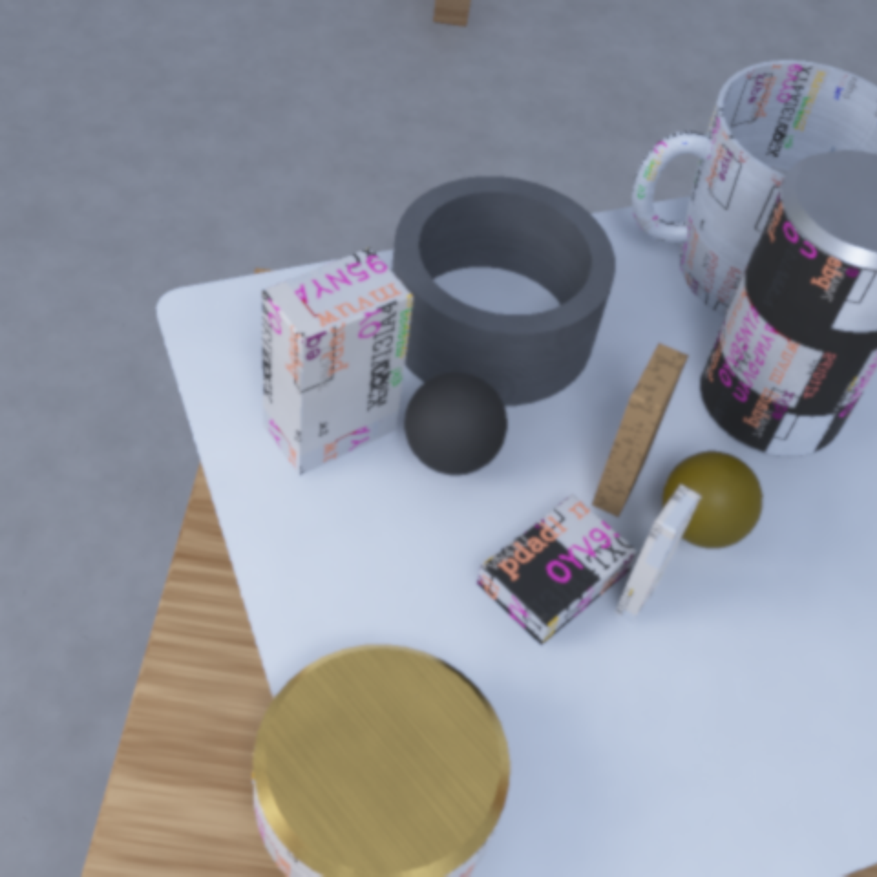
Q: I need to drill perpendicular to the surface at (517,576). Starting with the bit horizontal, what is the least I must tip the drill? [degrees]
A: 90
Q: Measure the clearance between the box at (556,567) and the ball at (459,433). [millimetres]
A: 32
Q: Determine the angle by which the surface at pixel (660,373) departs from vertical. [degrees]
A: 90
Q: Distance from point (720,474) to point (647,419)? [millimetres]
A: 43
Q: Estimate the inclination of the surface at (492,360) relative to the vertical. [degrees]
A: 0
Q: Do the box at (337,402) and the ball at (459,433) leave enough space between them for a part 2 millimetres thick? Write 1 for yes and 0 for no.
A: 1
